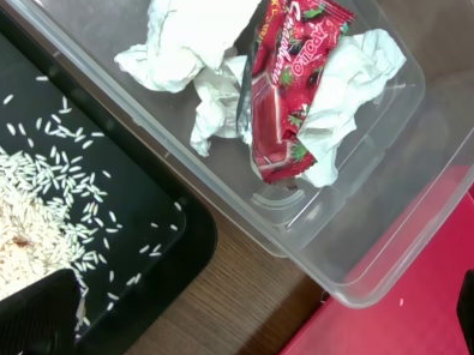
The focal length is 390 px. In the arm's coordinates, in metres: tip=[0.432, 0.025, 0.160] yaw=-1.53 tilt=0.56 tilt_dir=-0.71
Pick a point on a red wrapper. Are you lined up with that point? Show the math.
Red wrapper: at (309, 20)
Spot straight below the gripper: (166, 190)
Gap right in the picture ≈ 0.081 m
Gap up in the picture ≈ 0.108 m
Picture right, in the arm's axes = (cos(yaw), sin(yaw)) = (cos(-1.53), sin(-1.53)) = (0.041, -0.999)
Picture up, in the arm's axes = (-sin(yaw), cos(yaw)) = (0.999, 0.041)
Move = gap right × picture right + gap up × picture up = 0.081 × (0.041, -0.999) + 0.108 × (0.999, 0.041) = (0.111, -0.076) m
Target = tip + move = (0.432, 0.025) + (0.111, -0.076) = (0.543, -0.051) m
Distance to move = √(0.111² + (-0.076)²) = 0.135 m
Lined up (within 0.02 m)? 0.135 ≥ 0.02, so no
